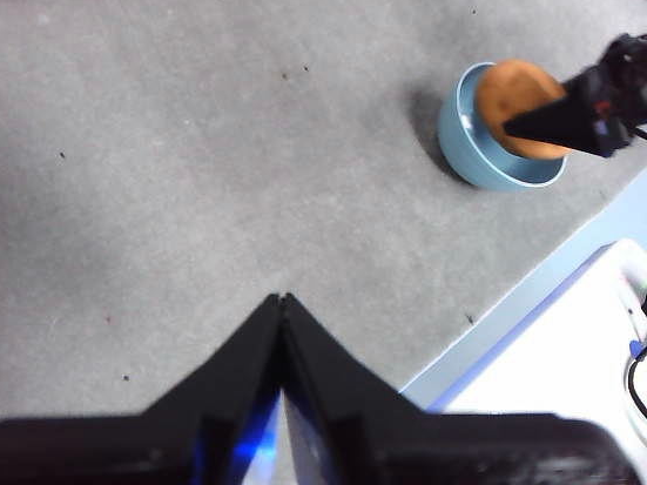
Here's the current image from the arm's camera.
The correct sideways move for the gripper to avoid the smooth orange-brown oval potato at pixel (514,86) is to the left.
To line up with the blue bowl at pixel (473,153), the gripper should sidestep right.
